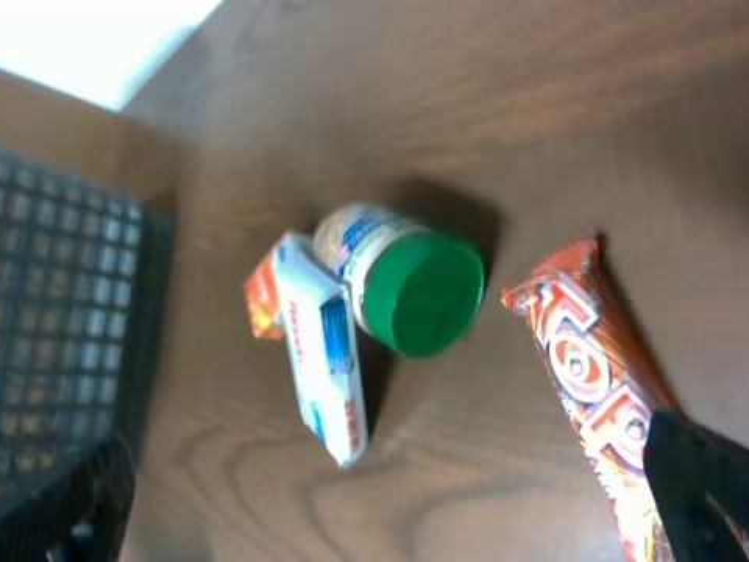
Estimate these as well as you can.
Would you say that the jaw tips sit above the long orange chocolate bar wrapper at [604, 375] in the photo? no
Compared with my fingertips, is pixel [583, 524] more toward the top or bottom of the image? bottom
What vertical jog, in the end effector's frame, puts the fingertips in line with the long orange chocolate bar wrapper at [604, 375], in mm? 50 down
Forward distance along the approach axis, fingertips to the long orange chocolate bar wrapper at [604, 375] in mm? 99
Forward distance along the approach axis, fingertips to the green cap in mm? 154
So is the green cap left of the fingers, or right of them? right
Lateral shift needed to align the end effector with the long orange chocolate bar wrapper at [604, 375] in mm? 92 to the right
